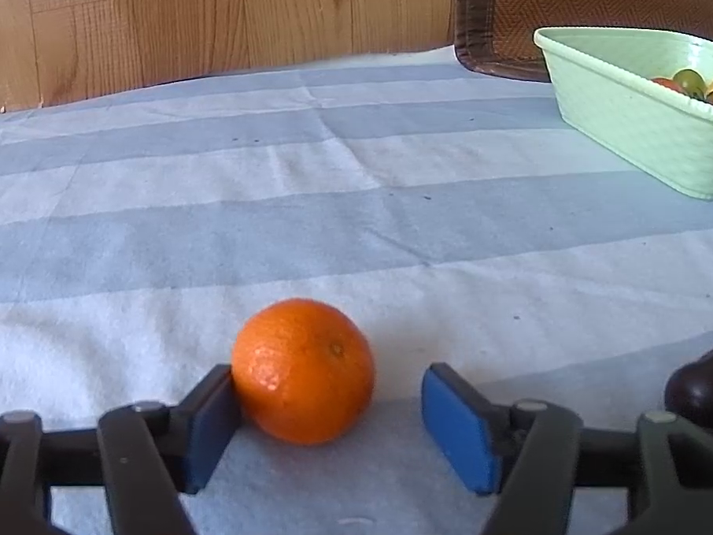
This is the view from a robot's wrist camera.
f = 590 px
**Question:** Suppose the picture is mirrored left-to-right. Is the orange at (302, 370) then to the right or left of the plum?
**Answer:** right

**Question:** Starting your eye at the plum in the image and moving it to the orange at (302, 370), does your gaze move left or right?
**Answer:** left

